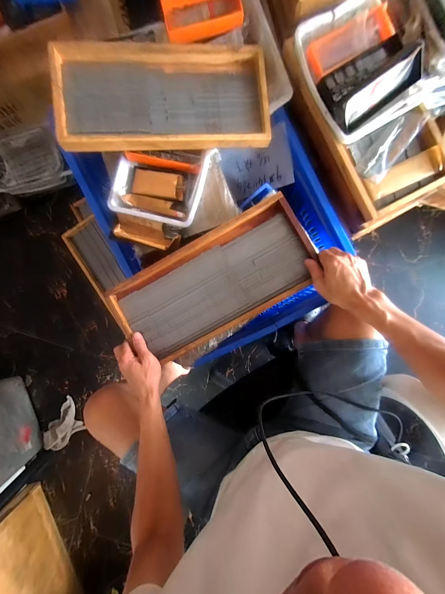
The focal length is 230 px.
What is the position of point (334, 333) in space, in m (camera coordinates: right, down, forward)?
(0.233, 0.076, 0.480)

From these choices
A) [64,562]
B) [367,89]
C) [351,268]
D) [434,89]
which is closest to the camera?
[351,268]

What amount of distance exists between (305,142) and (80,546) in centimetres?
187.9

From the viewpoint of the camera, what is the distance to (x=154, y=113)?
490 millimetres

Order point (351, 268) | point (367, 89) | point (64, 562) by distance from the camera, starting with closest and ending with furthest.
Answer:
1. point (351, 268)
2. point (367, 89)
3. point (64, 562)

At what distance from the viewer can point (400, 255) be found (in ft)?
3.147

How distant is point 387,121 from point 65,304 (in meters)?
1.267

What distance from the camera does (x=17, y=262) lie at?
1.042m

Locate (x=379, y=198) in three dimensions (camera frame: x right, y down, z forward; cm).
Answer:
(35.8, -22.4, 52.5)

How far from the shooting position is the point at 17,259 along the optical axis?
104.1 centimetres

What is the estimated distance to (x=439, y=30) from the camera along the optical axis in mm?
517

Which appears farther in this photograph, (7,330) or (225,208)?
(7,330)

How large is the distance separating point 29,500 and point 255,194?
1539mm

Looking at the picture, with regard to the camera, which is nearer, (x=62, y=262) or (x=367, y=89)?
(x=367, y=89)

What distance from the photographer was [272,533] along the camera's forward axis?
0.751ft

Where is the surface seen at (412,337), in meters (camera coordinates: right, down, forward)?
(0.293, 0.062, 0.354)

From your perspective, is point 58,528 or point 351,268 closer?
point 351,268

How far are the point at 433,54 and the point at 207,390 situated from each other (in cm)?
122.7

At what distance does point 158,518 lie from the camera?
1.185 feet

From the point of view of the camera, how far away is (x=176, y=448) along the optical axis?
0.524 metres

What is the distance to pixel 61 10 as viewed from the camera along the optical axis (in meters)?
0.721

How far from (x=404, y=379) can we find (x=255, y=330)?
12.44 inches

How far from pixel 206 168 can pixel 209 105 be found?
0.421ft
